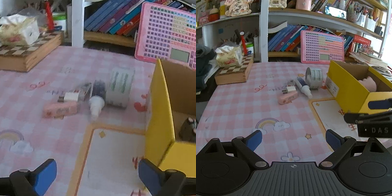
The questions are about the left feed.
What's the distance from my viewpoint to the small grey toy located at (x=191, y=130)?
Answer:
29.9 cm
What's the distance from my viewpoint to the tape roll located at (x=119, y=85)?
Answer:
34.7 cm
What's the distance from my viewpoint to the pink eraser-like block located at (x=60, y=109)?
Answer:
35.7 cm
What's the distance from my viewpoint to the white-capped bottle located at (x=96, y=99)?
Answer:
36.6 cm
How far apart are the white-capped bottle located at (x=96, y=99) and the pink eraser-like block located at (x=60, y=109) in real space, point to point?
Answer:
7.5 cm
